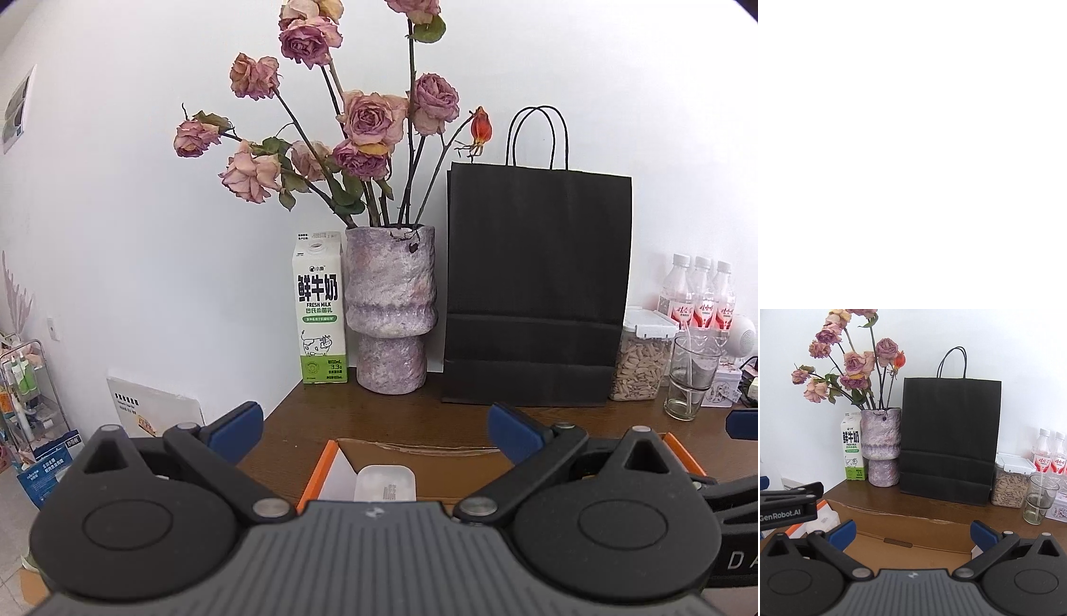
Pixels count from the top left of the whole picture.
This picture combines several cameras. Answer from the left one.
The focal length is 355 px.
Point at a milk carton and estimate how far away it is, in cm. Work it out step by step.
Pixel: (318, 311)
Endpoints: (315, 232), (323, 383)
Span in pixels = √((323 − 315)² + (383 − 232)²) = 151 px
Physical span ≈ 23.6 cm
Distance from the camera = focal length × physical span / span in pixels = 355 × 23.6 / 151 = 55.5 cm
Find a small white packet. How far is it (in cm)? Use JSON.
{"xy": [384, 483], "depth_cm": 22.8}
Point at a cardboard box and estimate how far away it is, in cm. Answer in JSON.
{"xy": [426, 469], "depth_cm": 29.3}
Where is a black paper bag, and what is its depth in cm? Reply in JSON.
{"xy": [538, 288], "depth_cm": 43.3}
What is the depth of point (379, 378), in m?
0.520
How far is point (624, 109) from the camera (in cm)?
40.7
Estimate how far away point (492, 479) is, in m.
0.287
